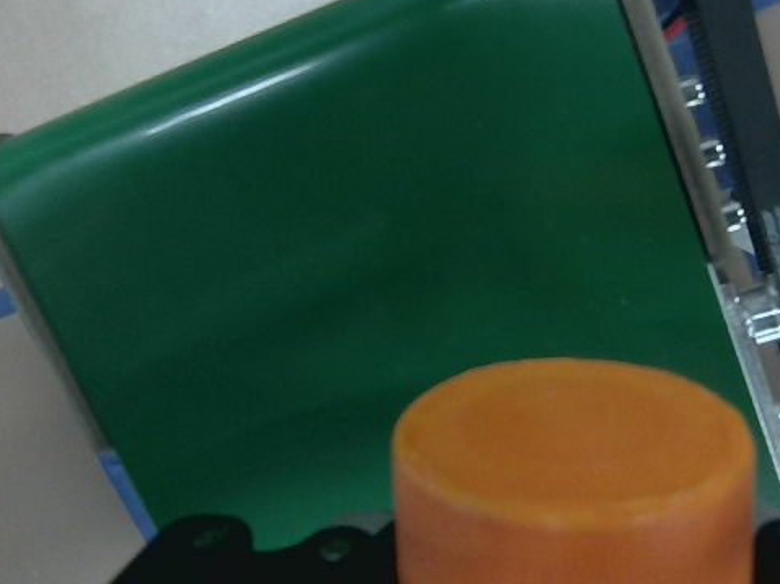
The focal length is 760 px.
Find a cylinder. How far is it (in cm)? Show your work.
Pixel: (563, 470)
Opposite edges: (394, 471), (753, 471)
Size in the image = 753 - 394 = 359 px
Physical size ≈ 5.3 cm
Depth = focal length * physical size / size in the image = 760 * 5.3 / 359 = 11.2 cm
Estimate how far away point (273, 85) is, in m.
0.161
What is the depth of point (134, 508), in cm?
28.1
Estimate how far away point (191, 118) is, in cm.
16.5
